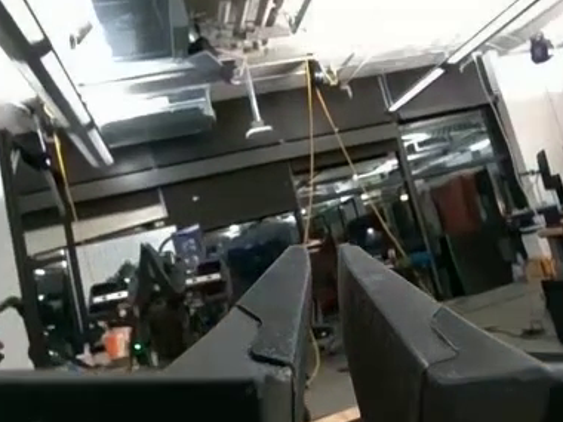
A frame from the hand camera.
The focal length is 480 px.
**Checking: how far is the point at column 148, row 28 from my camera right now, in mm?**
3879 mm

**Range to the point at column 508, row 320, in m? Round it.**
4.22 m

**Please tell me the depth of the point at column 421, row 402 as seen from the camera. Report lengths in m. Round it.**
0.06 m

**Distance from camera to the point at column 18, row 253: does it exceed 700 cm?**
no

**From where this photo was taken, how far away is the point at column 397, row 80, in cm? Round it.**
577 cm

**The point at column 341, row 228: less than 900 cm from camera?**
yes

